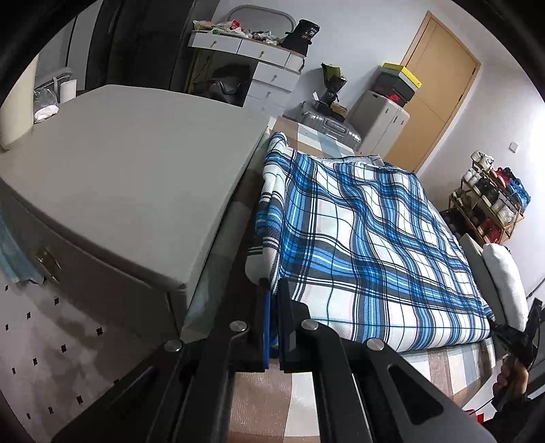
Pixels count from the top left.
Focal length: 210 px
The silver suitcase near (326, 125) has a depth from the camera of 1.23 metres.
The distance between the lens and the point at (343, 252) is 0.18 metres.
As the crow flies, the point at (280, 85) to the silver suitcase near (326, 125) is 0.47 metres.
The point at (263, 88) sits 1.27 metres from the camera.
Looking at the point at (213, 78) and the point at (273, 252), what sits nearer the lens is the point at (273, 252).
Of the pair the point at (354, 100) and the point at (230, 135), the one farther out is the point at (354, 100).
